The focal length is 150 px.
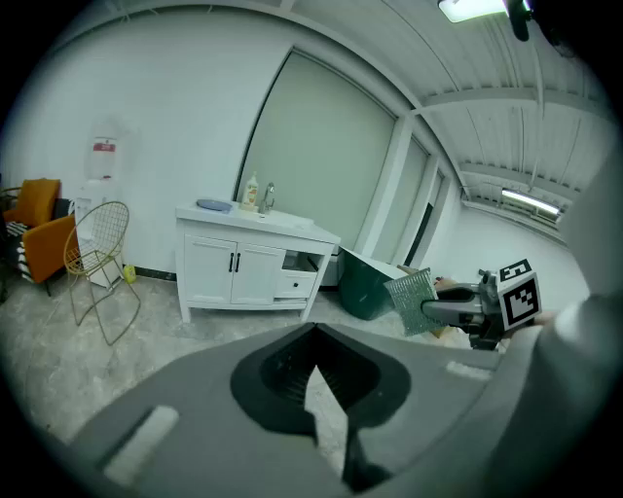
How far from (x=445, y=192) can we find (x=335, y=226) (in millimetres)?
2675

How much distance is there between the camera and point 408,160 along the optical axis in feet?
5.83

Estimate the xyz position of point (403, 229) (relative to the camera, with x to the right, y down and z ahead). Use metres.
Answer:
(1.580, -0.349, 2.310)

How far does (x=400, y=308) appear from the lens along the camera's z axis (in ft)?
0.78

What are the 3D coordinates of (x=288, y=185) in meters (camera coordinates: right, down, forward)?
(-0.230, -0.613, 1.333)

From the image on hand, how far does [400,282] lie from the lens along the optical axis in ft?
0.77

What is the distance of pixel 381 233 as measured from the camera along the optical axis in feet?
6.87

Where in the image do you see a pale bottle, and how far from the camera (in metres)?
(252,194), 1.029 metres

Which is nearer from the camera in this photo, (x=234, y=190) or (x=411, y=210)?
(x=234, y=190)

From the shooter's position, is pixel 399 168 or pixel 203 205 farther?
pixel 399 168

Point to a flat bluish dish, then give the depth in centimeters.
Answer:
(214, 206), 83.9 centimeters

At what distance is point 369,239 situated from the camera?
1.87 metres

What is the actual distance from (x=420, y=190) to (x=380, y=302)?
2.07 meters

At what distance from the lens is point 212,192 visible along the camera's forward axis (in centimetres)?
97.6

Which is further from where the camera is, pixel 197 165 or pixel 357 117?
pixel 357 117

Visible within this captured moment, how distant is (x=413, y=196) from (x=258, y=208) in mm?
2398

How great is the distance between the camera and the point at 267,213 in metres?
1.19

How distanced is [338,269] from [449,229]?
10.981ft

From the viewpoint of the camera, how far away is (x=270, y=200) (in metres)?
1.16
